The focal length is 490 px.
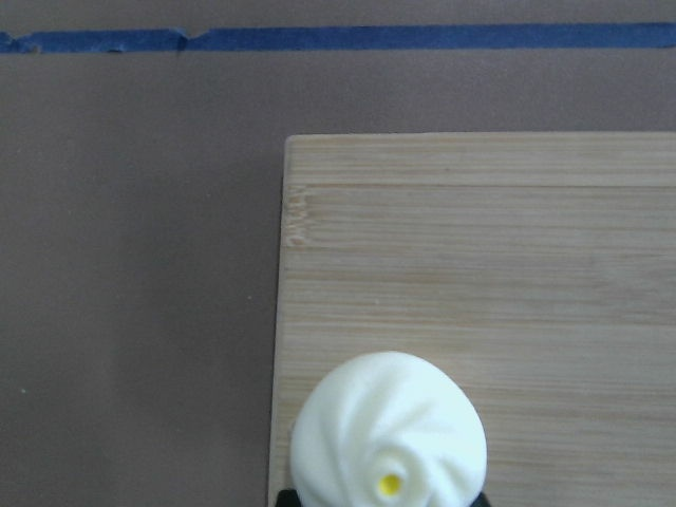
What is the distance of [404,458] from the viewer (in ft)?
0.429

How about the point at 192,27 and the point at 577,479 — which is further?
the point at 192,27

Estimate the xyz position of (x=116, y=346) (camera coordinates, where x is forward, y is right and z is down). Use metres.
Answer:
(0.193, -0.088, 0.038)

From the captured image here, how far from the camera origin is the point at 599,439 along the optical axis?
15.7 cm

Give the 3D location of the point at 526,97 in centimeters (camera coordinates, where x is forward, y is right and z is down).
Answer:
(18.8, 7.3, -5.9)

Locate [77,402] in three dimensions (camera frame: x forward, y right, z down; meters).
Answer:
(0.192, -0.103, 0.060)

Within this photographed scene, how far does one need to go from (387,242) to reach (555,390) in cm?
7.4

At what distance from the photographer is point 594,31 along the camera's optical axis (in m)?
0.189

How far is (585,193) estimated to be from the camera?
0.546ft

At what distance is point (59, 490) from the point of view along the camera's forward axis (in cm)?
18.9

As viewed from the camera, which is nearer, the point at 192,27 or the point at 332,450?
the point at 332,450

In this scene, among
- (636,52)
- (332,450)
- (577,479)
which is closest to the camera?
(332,450)

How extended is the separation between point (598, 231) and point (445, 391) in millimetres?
77

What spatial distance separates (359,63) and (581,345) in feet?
0.437

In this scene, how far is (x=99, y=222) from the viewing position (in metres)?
0.199

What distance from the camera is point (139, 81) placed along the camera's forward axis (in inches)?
8.03

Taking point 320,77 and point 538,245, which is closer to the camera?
point 538,245

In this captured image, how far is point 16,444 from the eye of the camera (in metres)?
0.193

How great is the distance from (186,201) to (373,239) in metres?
0.079

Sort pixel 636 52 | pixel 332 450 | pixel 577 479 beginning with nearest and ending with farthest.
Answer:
1. pixel 332 450
2. pixel 577 479
3. pixel 636 52

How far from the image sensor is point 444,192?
171mm

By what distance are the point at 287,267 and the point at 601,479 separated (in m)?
0.124

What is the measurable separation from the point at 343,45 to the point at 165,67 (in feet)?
0.246
